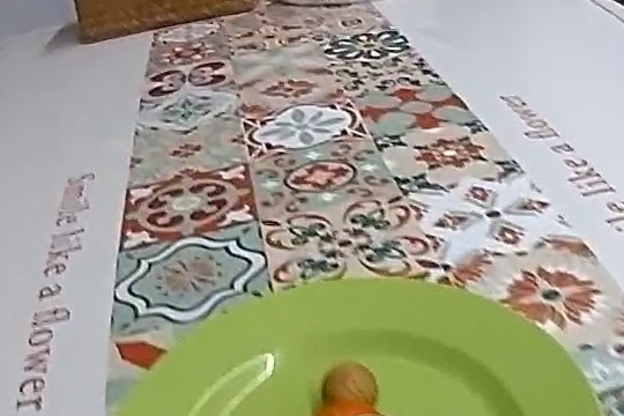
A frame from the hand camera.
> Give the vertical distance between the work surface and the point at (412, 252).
Measured up from the work surface, the point at (412, 252) is at 0 millimeters.
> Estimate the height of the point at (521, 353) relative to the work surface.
Relative to the work surface, the height of the point at (521, 353) is 18 millimeters.
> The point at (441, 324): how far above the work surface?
Measured up from the work surface, the point at (441, 324) is at 17 millimeters.
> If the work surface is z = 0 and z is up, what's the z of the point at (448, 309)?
Relative to the work surface, the height of the point at (448, 309) is 20 millimeters.
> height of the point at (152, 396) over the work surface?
Measured up from the work surface, the point at (152, 396) is at 21 millimeters.
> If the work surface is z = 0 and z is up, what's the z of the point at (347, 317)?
Measured up from the work surface, the point at (347, 317) is at 17 millimeters.
